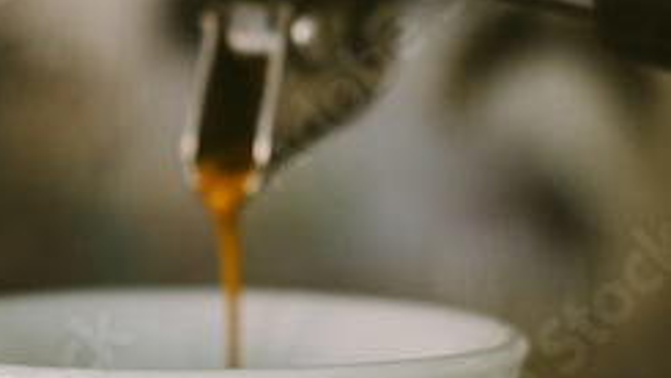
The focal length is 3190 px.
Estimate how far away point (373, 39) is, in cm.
37.1
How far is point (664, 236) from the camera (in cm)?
43.7
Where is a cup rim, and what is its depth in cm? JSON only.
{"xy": [297, 373], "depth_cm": 32.8}
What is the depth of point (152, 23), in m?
0.421
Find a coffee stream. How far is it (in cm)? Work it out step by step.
Location: (228, 234)
Endpoints: (220, 160), (236, 365)
Apparent size = √((236 − 220)² + (365 − 160)²) = 206 px
Actual size ≈ 2.4 cm
Depth = focal length × actual size ÷ apparent size = 3190 × 2.4 ÷ 206 = 37.2 cm
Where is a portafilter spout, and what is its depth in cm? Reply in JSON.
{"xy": [283, 78], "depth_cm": 36.4}
